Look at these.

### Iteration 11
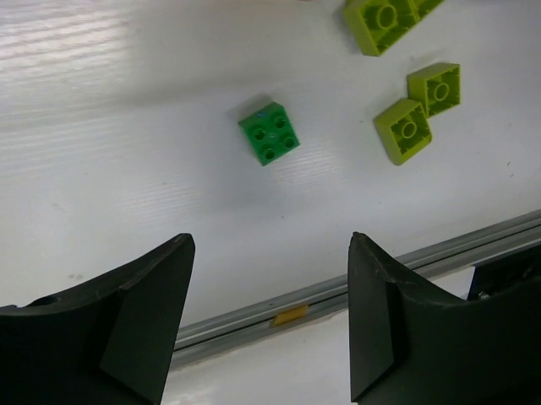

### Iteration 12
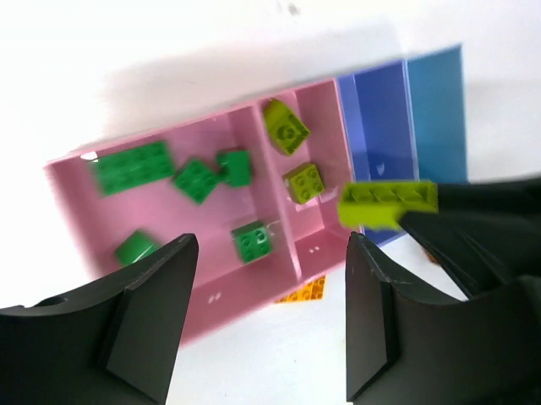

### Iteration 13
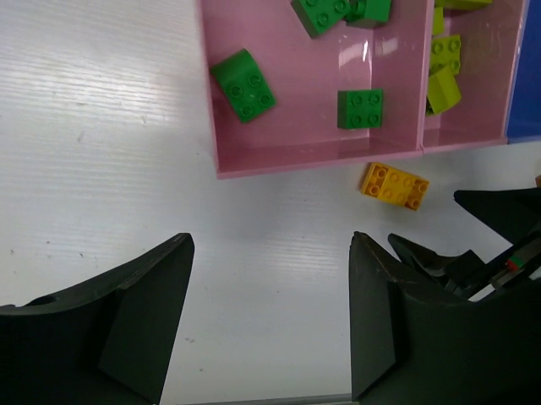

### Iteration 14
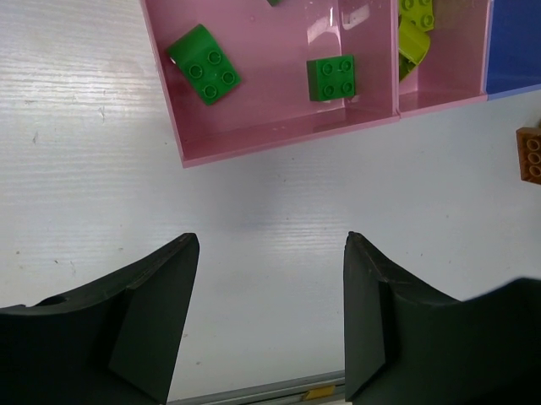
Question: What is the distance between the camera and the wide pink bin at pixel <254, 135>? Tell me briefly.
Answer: 0.236 m or so.

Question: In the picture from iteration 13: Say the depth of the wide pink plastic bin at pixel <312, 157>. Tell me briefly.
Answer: About 0.239 m.

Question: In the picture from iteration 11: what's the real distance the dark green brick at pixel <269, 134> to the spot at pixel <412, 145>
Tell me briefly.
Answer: Estimated: 0.122 m.

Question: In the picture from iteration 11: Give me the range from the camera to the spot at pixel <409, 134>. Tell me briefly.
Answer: The spot at pixel <409, 134> sits about 0.262 m away.

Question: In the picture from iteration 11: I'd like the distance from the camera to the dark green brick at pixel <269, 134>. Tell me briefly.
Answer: 0.226 m or so.

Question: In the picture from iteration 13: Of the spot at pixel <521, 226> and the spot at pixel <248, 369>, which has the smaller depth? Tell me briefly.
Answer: It's the spot at pixel <521, 226>.

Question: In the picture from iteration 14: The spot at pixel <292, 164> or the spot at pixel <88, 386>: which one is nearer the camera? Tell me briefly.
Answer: The spot at pixel <88, 386> is in front.

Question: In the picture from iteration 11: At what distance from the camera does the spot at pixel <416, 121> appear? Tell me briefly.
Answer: It's roughly 0.263 m from the lens.

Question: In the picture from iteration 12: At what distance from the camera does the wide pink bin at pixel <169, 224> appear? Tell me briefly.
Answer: Its depth is about 0.311 m.

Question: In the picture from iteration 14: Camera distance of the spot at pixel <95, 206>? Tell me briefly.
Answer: 0.263 m or so.

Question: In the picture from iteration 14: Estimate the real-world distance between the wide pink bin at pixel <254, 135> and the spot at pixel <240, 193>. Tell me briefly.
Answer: Just about 0.071 m.

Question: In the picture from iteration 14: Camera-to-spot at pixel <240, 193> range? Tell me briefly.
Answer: I'd estimate 0.292 m.

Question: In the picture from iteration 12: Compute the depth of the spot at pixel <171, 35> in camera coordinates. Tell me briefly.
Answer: Somewhere near 0.281 m.

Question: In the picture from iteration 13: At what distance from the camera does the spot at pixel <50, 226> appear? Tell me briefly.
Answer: Depth: 0.270 m.

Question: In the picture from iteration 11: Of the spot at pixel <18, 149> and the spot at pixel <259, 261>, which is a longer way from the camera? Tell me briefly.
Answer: Looks like the spot at pixel <259, 261>.

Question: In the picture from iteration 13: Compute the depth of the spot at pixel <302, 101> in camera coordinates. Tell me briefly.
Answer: 0.281 m from the camera.

